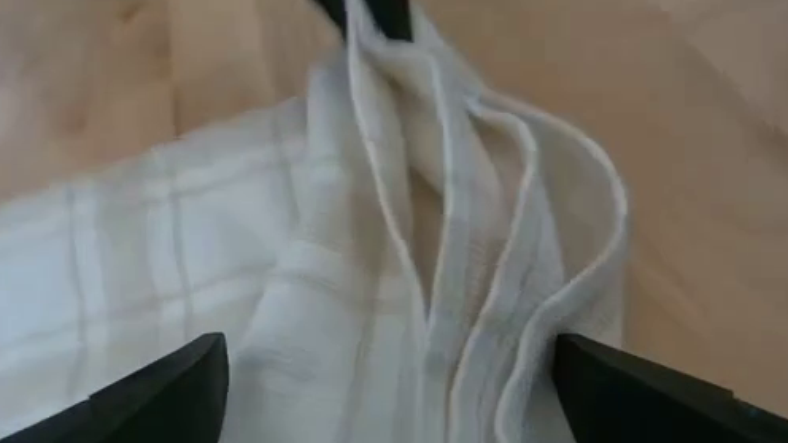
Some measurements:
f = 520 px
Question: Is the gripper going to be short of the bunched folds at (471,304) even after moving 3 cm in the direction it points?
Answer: no

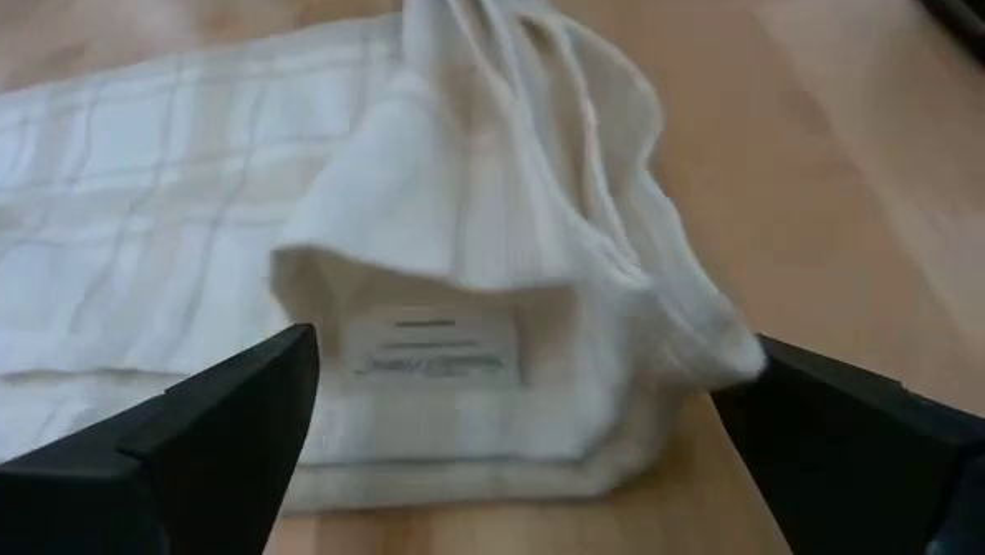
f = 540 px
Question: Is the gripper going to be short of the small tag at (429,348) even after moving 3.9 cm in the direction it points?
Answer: no

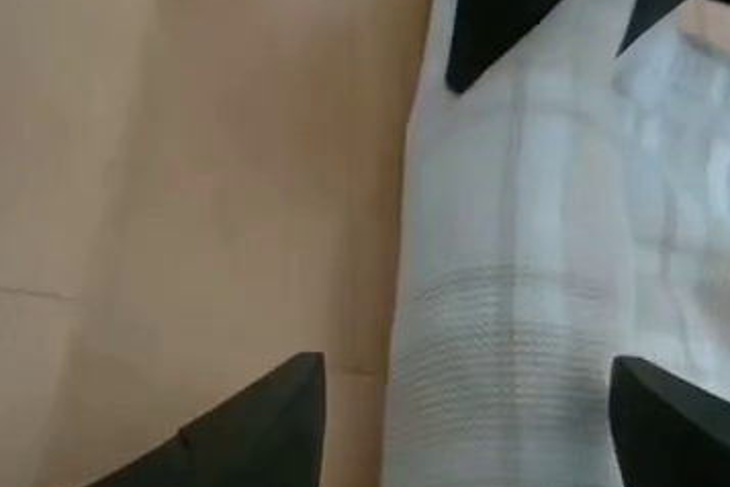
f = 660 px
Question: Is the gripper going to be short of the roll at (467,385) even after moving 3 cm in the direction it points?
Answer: no

